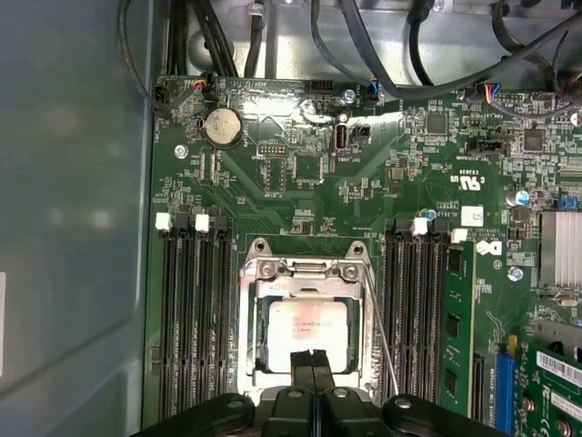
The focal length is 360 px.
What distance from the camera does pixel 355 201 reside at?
20.6cm

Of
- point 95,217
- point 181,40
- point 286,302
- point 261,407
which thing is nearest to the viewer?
point 261,407

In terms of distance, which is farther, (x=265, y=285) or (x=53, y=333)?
(x=265, y=285)

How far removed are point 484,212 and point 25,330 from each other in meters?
0.221

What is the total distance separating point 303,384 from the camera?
0.408 feet

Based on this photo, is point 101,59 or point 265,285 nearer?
point 101,59

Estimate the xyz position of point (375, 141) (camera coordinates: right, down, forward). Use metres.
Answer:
(0.049, -0.046, 0.207)

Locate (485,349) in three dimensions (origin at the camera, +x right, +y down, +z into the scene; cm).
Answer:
(11.3, 7.3, 20.7)

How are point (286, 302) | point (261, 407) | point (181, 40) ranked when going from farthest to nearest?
point (181, 40)
point (286, 302)
point (261, 407)

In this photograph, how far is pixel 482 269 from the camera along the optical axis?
0.207 m

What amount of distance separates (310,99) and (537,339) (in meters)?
0.176

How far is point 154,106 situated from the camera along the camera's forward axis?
20.2 cm

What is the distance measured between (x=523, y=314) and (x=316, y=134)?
15.9 centimetres

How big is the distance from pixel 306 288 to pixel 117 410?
0.114m

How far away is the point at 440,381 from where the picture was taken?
20.0 cm

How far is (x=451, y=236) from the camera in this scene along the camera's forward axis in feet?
0.626

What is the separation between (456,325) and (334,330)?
0.063 meters

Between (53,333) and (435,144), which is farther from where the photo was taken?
(435,144)

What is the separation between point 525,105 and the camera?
210 millimetres

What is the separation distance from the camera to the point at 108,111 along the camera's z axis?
15.9 centimetres

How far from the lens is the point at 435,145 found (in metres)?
0.208

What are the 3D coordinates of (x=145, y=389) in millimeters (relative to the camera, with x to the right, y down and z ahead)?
(-80, 93, 200)

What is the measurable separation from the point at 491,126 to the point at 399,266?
99 millimetres
